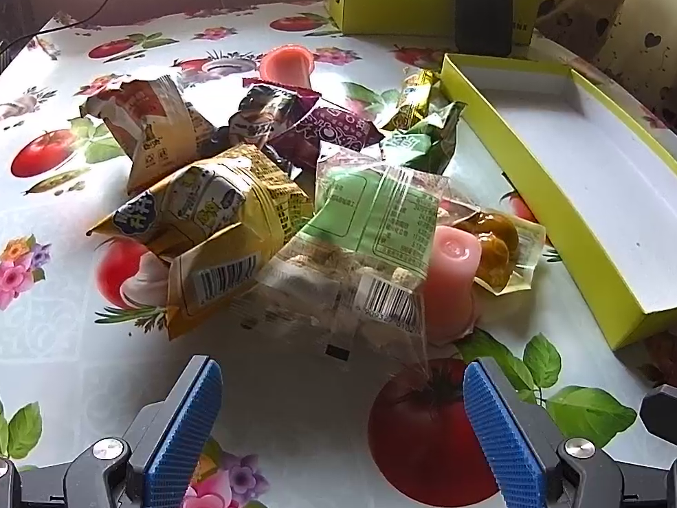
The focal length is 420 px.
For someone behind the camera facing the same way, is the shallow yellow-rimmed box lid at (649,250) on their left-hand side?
no
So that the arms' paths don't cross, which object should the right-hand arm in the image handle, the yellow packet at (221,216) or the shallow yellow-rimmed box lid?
the shallow yellow-rimmed box lid
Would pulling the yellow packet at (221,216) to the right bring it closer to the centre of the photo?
yes
